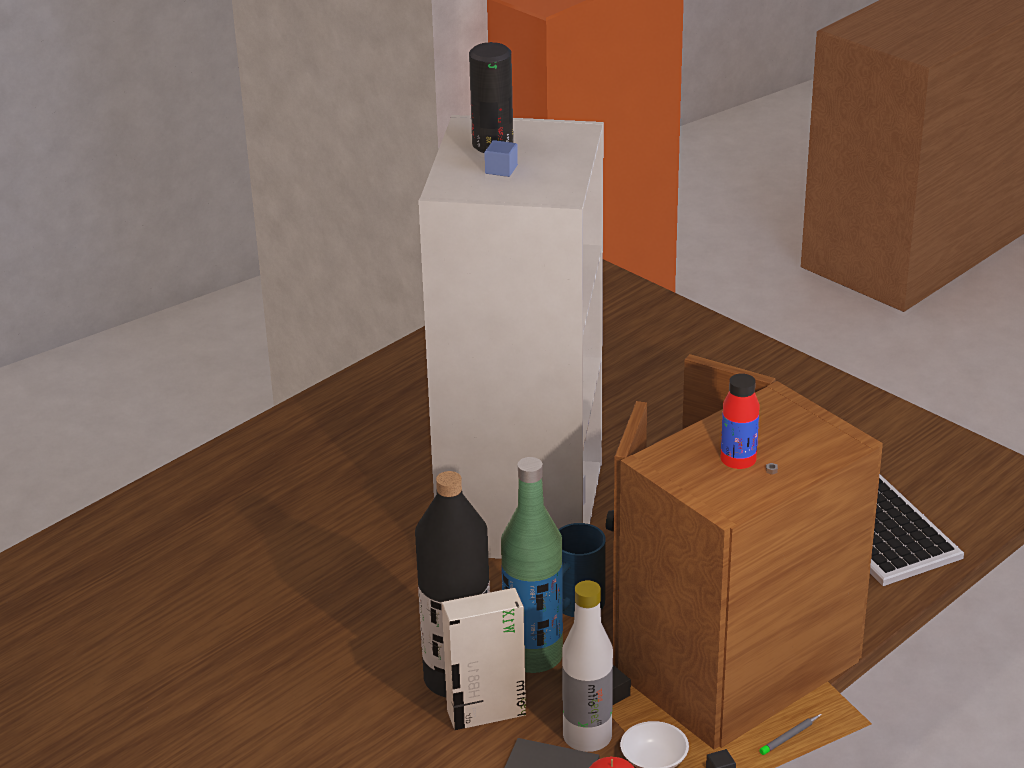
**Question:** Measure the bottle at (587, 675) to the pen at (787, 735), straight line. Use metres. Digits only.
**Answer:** 0.27

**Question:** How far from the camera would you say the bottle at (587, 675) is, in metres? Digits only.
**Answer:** 2.40

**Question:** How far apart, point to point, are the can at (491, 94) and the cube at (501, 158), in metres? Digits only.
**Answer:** 0.08

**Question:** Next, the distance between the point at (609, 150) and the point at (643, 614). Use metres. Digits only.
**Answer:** 1.51

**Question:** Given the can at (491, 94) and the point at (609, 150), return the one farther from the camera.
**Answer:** point at (609, 150)

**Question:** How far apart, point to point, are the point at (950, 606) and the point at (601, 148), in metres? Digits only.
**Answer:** 1.76

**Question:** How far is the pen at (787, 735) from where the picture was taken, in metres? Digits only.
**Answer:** 2.47

